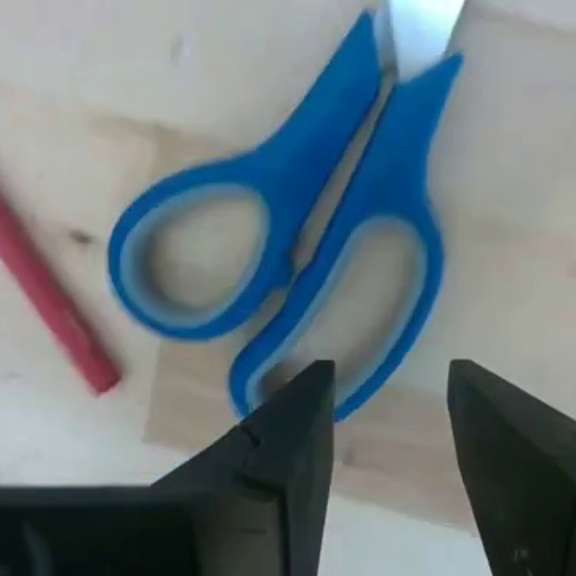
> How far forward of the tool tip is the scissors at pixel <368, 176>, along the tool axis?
Approx. 2.5 centimetres.
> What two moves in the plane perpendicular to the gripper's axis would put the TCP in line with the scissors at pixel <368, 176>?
Left by 0.5 centimetres, up by 3.8 centimetres.
